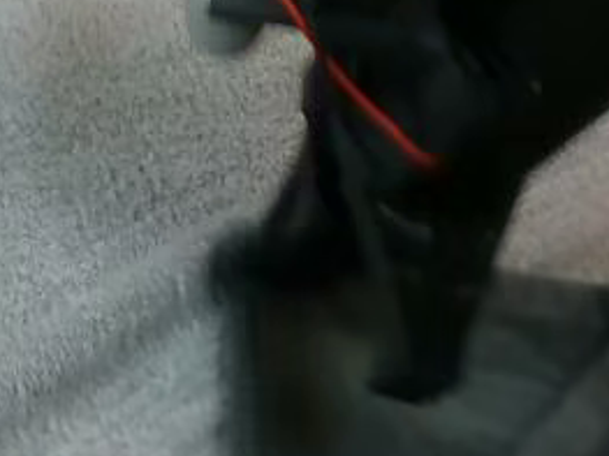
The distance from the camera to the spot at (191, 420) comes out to 43.3 cm.
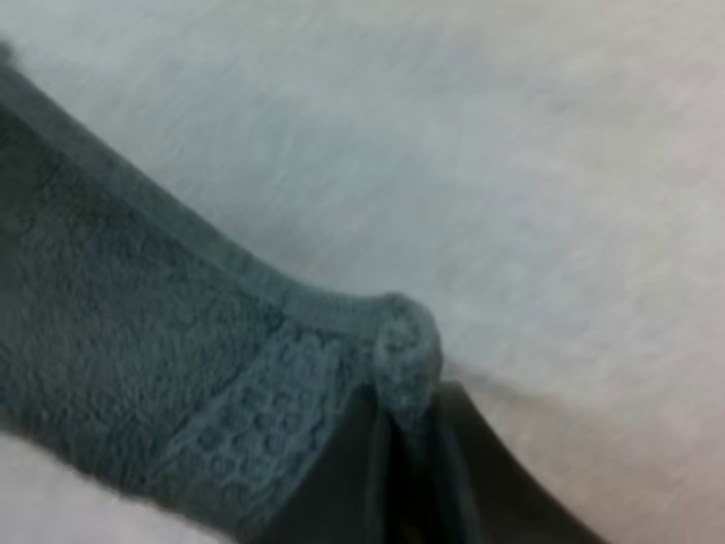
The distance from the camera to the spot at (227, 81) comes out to 50.5 cm.
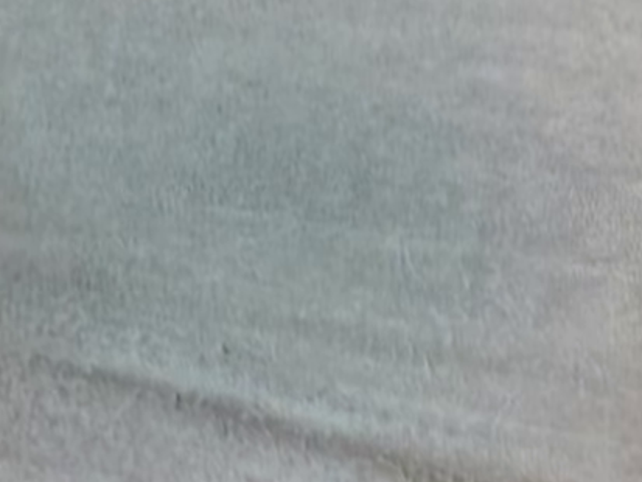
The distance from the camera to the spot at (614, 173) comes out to 38.3 cm.
